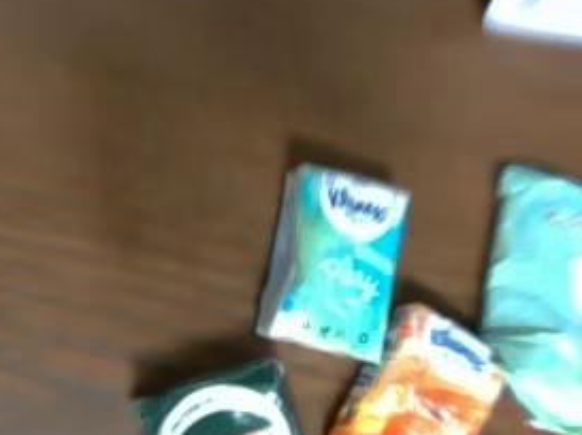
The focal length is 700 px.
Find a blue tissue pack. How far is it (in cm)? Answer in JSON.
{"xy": [340, 227], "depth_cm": 28.7}
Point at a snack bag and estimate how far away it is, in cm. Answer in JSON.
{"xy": [421, 401], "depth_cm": 28.9}
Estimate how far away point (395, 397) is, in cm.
29.0
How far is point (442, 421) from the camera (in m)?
0.289
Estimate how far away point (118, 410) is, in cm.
29.5
